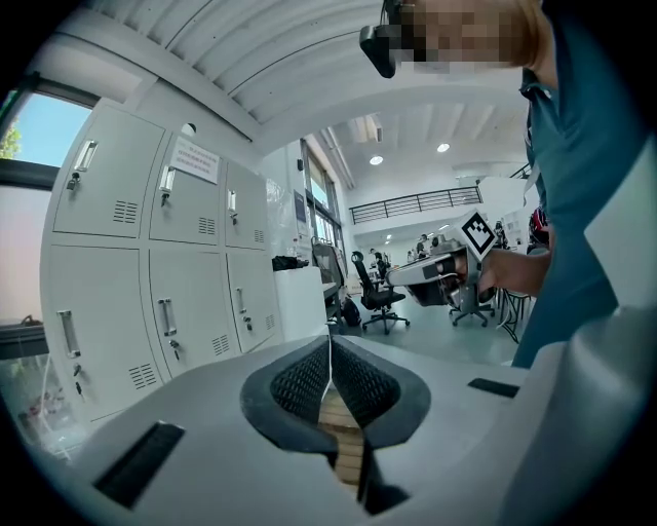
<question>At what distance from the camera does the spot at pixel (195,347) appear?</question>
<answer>39.1 cm</answer>
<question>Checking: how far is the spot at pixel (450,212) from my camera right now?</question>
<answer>579.2 cm</answer>
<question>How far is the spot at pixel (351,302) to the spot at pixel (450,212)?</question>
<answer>670.2 cm</answer>
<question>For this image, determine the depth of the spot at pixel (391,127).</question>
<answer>413.9 cm</answer>
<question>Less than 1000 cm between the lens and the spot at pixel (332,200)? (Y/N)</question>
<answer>Y</answer>
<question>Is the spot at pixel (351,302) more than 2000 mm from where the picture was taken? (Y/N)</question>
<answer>Y</answer>
